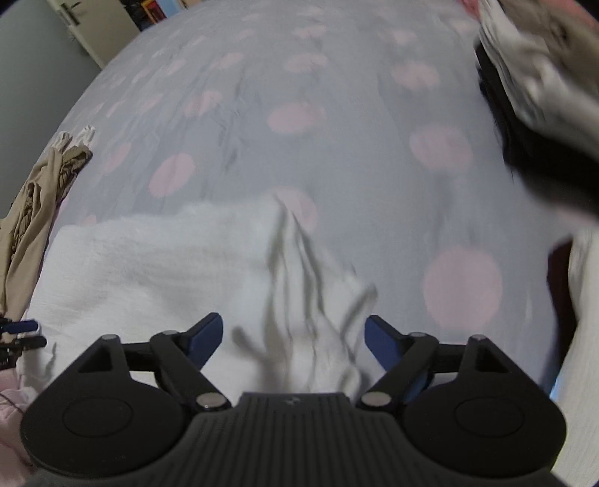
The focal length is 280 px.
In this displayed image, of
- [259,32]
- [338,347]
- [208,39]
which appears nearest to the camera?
[338,347]

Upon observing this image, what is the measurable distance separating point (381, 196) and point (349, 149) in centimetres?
6.8

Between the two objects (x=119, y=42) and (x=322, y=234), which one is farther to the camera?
(x=119, y=42)

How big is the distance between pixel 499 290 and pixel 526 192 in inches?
4.48

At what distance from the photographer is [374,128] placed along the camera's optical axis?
28.5 cm

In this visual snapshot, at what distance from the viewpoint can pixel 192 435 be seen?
44mm

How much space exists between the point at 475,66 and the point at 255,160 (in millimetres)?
371

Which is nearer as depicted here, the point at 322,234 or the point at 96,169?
the point at 322,234

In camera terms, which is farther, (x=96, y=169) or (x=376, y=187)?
(x=96, y=169)

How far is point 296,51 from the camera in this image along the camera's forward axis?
1.321ft

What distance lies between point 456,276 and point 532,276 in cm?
7.8

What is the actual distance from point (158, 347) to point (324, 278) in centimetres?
16.4

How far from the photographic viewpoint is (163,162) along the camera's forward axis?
35.5cm

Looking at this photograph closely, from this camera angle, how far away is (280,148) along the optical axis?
1.004 feet

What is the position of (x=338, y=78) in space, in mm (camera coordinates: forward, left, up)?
(340, -61, 243)

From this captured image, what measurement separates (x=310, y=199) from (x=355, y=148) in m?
0.078

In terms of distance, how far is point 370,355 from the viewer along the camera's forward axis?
19.8cm

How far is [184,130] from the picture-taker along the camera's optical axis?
0.376 meters

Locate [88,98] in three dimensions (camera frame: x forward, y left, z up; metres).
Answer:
(0.737, 0.791, 0.587)

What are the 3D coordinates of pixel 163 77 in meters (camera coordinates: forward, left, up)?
(0.516, 0.312, 0.409)

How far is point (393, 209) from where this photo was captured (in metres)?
0.241

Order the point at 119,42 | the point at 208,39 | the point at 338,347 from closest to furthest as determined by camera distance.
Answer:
the point at 338,347 < the point at 208,39 < the point at 119,42

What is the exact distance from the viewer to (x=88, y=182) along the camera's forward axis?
41.3 cm
